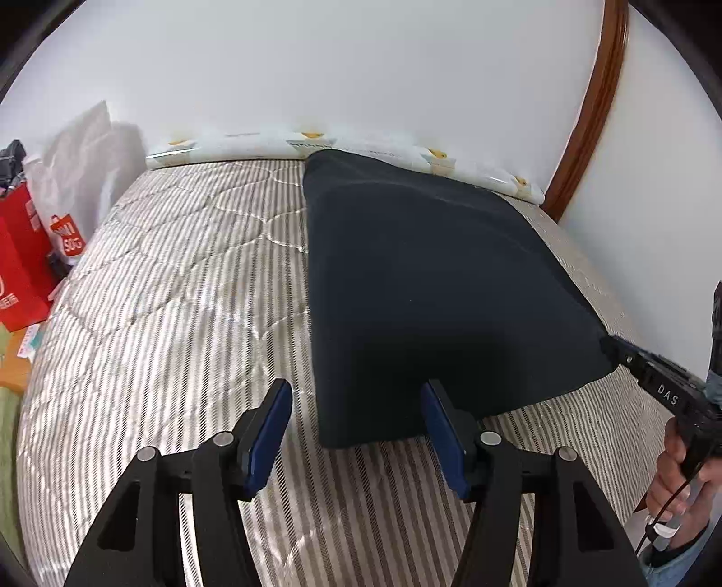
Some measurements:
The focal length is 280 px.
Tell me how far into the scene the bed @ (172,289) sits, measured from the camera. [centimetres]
21.0cm

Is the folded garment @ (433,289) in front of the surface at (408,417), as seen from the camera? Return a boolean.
false

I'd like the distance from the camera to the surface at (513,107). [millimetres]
433mm

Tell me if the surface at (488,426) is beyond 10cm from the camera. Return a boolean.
true

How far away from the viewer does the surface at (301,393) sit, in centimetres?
17.7cm

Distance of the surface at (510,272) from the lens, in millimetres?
196mm

